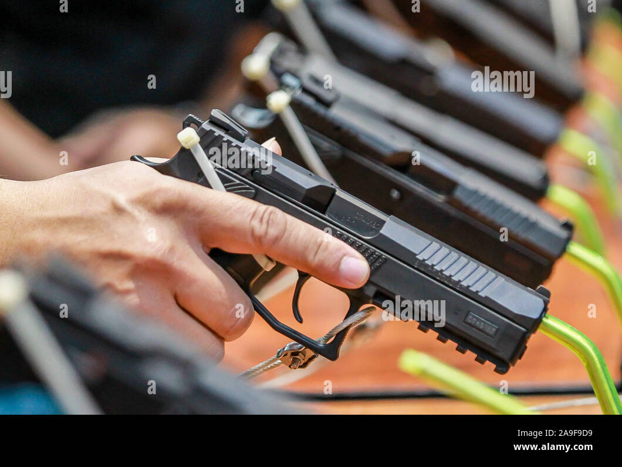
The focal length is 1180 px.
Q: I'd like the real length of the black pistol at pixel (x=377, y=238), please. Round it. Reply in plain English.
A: In the real world, the longest dimension of the black pistol at pixel (x=377, y=238) is about 18 centimeters.
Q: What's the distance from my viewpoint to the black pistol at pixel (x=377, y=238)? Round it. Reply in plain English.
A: The range from the camera to the black pistol at pixel (x=377, y=238) is 48 centimeters.
